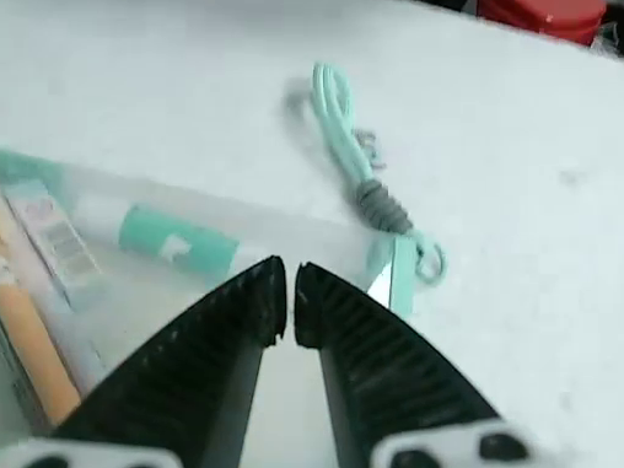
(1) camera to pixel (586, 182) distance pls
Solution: 36.8 centimetres
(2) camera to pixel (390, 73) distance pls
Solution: 41.5 centimetres
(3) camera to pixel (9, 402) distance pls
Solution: 21.6 centimetres
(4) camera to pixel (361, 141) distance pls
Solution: 34.8 centimetres
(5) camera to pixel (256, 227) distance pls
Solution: 29.0 centimetres
